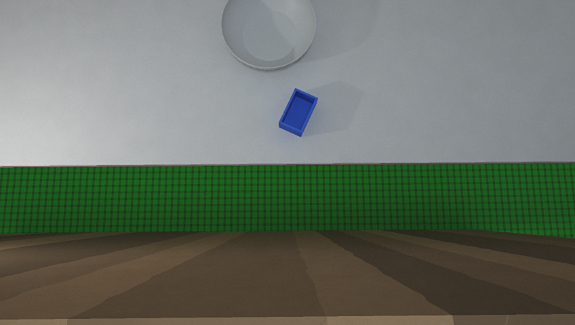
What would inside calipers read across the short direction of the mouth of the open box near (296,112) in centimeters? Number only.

4.8

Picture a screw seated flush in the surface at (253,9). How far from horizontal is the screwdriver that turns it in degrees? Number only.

52

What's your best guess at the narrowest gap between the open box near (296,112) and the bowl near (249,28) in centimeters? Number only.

5.4

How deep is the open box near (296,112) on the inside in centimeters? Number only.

4.1

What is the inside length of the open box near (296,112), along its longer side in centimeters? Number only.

8.1

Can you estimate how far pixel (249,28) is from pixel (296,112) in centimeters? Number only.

24.5

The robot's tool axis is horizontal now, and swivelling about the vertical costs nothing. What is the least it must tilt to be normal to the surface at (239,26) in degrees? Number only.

51

